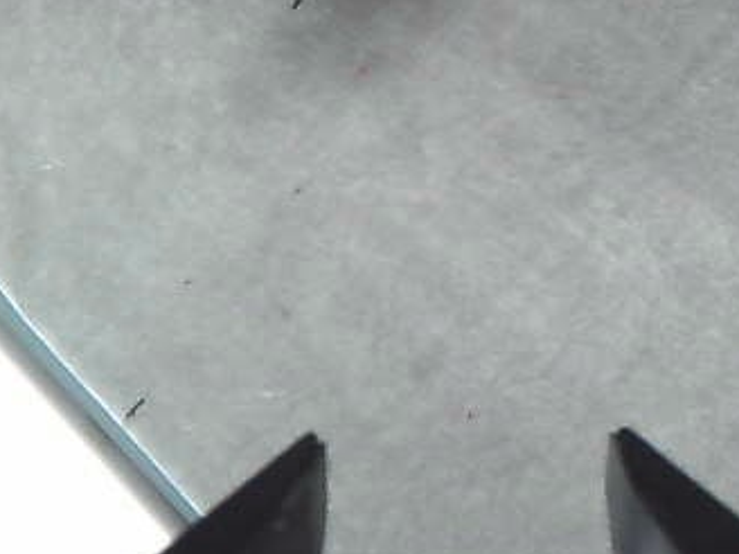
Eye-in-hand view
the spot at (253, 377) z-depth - 34.0 cm
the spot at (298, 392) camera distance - 33.2 cm
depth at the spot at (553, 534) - 28.9 cm
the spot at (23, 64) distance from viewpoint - 42.2 cm
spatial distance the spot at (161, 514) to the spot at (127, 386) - 4.6 cm
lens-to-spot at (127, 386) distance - 35.7 cm
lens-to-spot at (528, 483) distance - 29.6 cm
